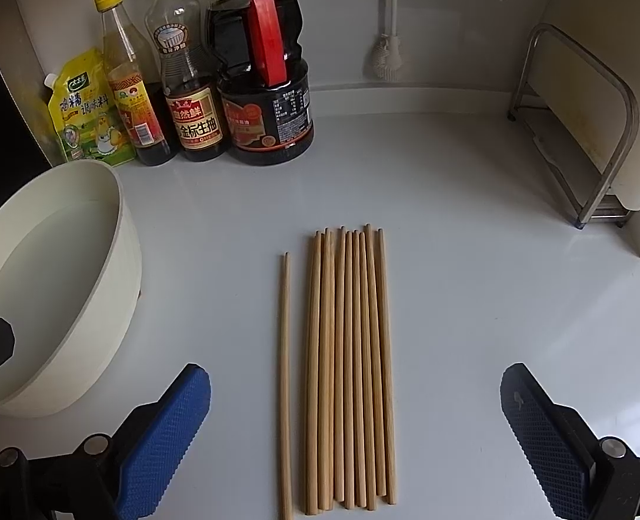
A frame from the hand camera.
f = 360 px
Depth comparison between point [119, 355] and point [217, 464]: which is farther?
A) point [217, 464]
B) point [119, 355]
=> B
Point [278, 213] is less than 20 cm from camera, true?
A) No
B) Yes
=> A
Would you say the cutting board at pixel [619, 111] sits under 18 cm away from the camera?
A) Yes
B) No
=> B
Can you tell if point [260, 227] is more than 50 cm away from the camera?
A) No
B) Yes
=> A
how far apart point [119, 355] and the cutting board at pixel [619, 111]
A) 52 cm
B) 112 cm
=> A
Camera-to-point [223, 19] range?
A) 17 cm
B) 45 cm
C) 28 cm
D) 11 cm
=> C
How far away does point [349, 136] sit from the point where this was shot?
A) 24 cm
B) 44 cm
=> B
